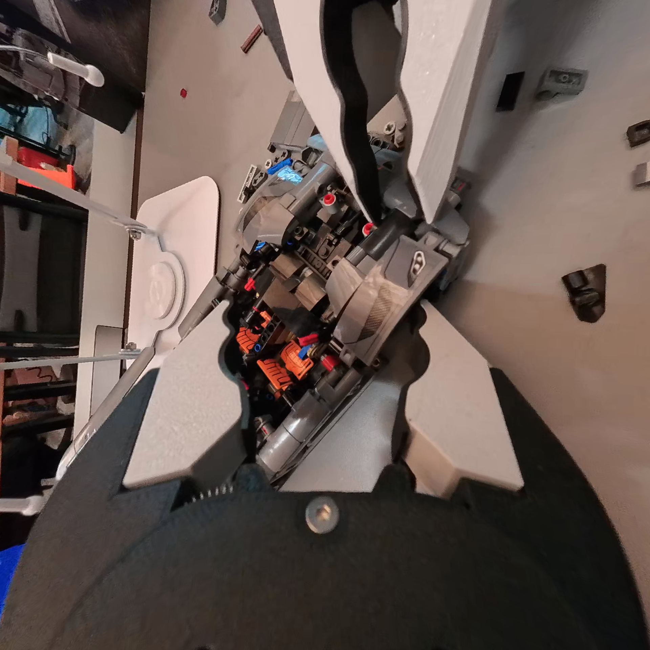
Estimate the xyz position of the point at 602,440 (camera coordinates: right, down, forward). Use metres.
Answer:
(0.116, 0.048, 0.113)

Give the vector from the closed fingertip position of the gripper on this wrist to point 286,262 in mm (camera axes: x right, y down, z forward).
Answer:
(-22, -20, 5)

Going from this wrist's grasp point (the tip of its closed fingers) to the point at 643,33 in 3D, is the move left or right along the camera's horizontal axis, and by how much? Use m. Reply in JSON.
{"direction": "right", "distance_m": 0.130}

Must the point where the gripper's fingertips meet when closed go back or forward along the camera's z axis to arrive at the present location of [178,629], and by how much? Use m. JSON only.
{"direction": "back", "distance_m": 0.114}

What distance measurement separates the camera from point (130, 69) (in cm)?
34.1

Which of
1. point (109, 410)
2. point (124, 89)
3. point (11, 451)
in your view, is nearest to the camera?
point (109, 410)

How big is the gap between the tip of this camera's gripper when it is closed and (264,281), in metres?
0.04

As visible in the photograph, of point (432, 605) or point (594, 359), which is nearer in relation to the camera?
point (432, 605)

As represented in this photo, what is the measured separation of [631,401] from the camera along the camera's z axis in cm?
10.9

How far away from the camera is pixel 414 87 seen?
8.4 cm

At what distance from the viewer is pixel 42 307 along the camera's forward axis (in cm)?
92.0

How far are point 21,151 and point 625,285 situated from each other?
4385mm

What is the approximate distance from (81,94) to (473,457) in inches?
20.85

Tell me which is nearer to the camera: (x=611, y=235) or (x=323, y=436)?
(x=611, y=235)

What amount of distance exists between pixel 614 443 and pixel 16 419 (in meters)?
2.08

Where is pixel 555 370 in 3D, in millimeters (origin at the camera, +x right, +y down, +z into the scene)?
(104, 21, 123)

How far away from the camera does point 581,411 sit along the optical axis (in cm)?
11.8

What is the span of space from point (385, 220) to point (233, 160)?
19.7 centimetres

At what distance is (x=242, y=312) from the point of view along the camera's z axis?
184mm

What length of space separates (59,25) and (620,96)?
48.8 centimetres

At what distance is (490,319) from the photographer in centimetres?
13.7

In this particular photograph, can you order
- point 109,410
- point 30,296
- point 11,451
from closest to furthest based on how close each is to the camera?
point 109,410
point 30,296
point 11,451

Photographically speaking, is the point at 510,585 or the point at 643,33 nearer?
the point at 510,585

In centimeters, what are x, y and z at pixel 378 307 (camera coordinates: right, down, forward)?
(2.4, -0.8, 11.9)

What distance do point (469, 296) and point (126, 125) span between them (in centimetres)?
49.7

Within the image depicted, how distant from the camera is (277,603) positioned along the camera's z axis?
40 mm

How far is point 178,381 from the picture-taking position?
8.2 cm
